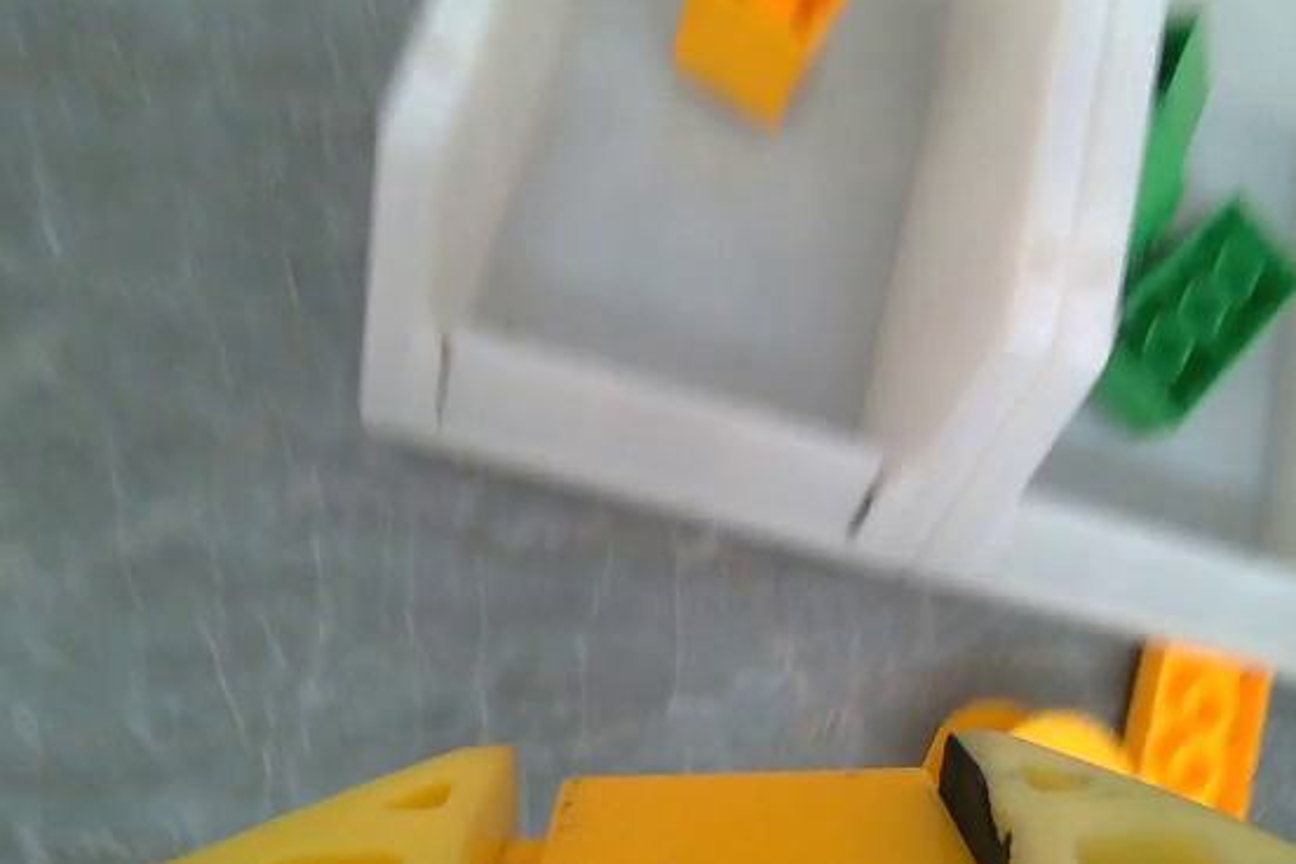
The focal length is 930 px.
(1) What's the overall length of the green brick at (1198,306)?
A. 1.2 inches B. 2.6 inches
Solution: B
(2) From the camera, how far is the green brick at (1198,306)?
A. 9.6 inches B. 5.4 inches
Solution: A
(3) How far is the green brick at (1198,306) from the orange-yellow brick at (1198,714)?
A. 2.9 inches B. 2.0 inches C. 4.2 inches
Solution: C
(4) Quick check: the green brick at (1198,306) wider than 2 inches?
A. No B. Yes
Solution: A
